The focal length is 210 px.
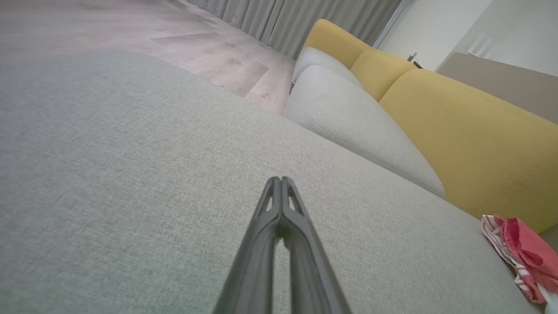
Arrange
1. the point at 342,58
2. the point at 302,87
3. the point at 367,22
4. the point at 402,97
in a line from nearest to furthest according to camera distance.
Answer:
1. the point at 302,87
2. the point at 402,97
3. the point at 342,58
4. the point at 367,22

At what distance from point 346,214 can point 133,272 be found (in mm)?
203

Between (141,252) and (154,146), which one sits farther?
(154,146)

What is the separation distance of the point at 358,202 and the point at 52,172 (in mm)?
296

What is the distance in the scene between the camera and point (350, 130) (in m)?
0.631

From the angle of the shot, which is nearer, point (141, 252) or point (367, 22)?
point (141, 252)

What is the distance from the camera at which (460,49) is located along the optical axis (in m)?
1.489

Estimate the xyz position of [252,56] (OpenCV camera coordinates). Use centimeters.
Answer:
(-28.1, -118.3, 227.1)

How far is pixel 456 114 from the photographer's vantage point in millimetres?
881

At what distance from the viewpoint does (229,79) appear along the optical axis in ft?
4.788

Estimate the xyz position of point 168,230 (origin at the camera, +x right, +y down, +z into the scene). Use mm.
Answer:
(-77, 45, 147)

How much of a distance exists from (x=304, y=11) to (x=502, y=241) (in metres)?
3.544

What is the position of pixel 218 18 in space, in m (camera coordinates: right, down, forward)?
(-0.873, -2.138, 3.036)

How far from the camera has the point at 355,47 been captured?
95.75 inches

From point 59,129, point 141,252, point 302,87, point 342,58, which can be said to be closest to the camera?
point 141,252

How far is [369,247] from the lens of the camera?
0.220 metres

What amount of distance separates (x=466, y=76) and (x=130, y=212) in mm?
1850

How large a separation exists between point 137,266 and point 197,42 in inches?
80.52

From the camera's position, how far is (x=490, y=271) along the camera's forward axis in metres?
0.300

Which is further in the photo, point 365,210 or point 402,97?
point 402,97

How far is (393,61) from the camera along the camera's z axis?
164.9cm

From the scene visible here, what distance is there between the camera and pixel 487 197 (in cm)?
64.7

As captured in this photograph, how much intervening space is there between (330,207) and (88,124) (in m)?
0.248
